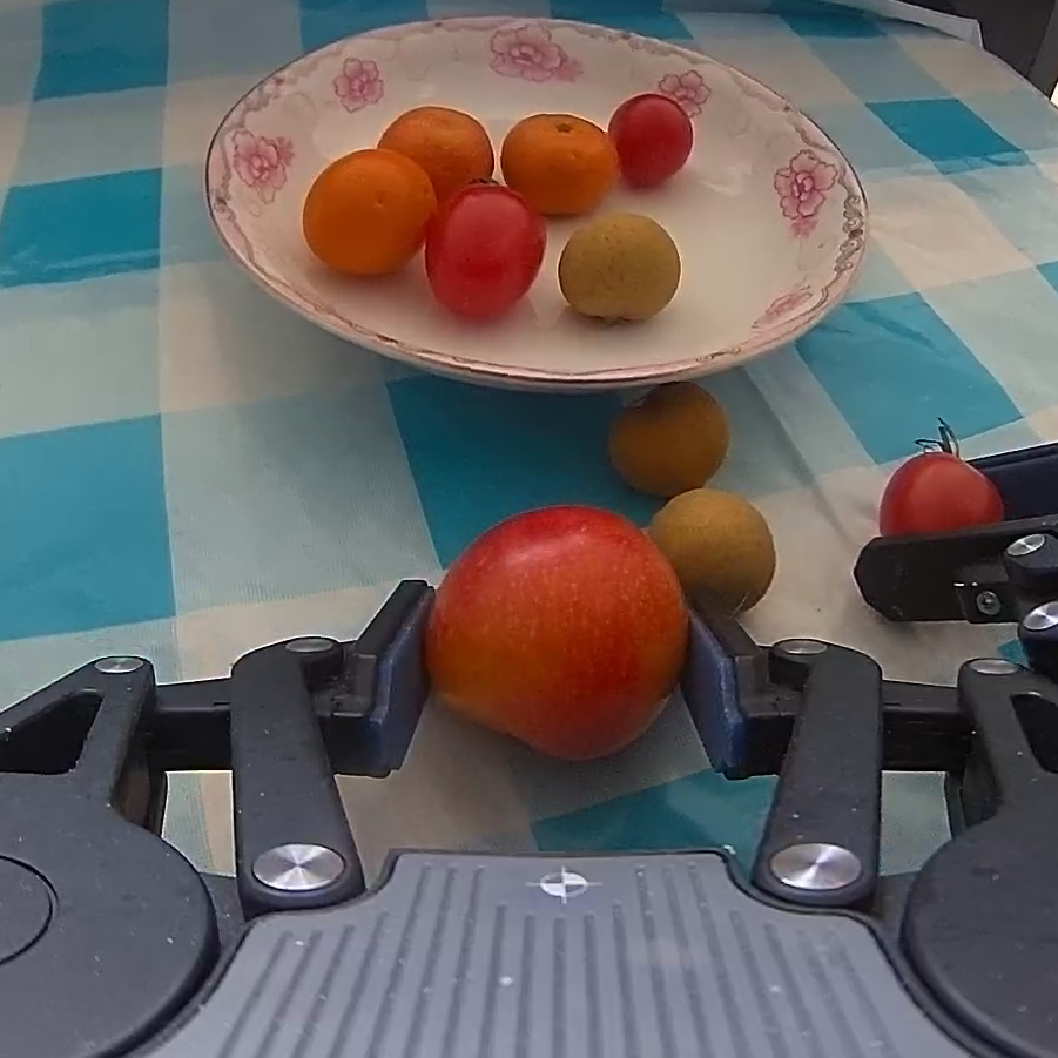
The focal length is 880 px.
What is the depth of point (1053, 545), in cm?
13.0
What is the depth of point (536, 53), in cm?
29.8
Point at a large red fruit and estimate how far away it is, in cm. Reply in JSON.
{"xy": [561, 620], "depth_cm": 12.4}
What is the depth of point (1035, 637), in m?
0.108
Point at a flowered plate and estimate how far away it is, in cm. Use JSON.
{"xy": [763, 213], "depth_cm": 26.1}
